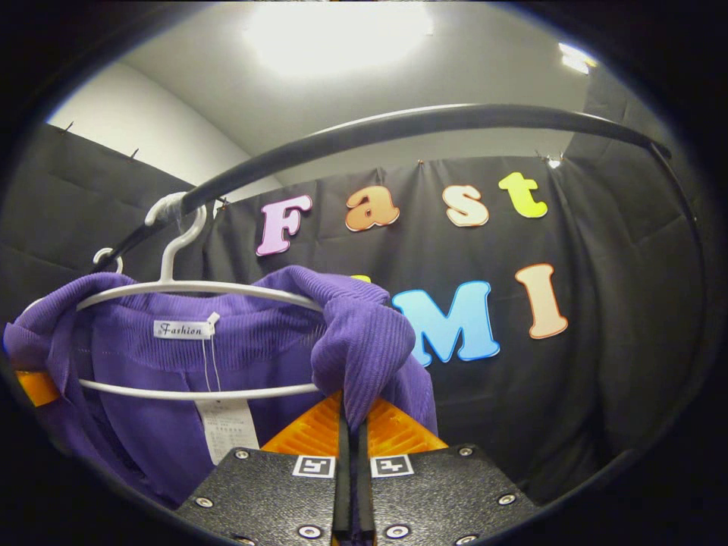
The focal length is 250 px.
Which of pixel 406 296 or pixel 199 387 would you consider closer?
pixel 199 387

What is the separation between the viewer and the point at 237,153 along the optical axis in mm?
2132

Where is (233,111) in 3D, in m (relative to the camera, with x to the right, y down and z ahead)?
(-1.226, -1.794, 1.571)

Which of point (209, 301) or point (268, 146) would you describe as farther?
point (268, 146)

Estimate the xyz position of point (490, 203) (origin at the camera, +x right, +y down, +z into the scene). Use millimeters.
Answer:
(541, -337, 901)

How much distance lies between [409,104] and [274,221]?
1883 millimetres

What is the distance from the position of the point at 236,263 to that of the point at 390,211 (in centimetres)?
76.1

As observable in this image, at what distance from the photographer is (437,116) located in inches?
4.00

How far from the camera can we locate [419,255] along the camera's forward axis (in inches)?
35.10

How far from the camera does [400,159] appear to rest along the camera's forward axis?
95.07 inches

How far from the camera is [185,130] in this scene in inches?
55.91

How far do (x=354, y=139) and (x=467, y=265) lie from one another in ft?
2.651

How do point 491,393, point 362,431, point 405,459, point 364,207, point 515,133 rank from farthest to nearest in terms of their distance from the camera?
point 515,133, point 364,207, point 491,393, point 362,431, point 405,459

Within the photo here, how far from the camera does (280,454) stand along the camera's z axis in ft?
0.198

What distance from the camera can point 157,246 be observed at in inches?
32.89

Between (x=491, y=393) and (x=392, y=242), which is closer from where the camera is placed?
(x=491, y=393)

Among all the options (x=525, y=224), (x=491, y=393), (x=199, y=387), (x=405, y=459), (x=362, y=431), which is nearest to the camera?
(x=405, y=459)

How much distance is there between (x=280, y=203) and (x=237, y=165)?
3.656ft

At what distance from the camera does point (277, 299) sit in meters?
0.179

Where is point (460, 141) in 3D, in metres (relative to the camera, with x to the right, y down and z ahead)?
(1.060, -1.612, 2.114)

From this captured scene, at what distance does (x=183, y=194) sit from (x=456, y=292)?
81.8cm

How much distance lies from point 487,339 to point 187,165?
2.577m

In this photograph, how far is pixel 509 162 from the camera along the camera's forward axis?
96.1 centimetres
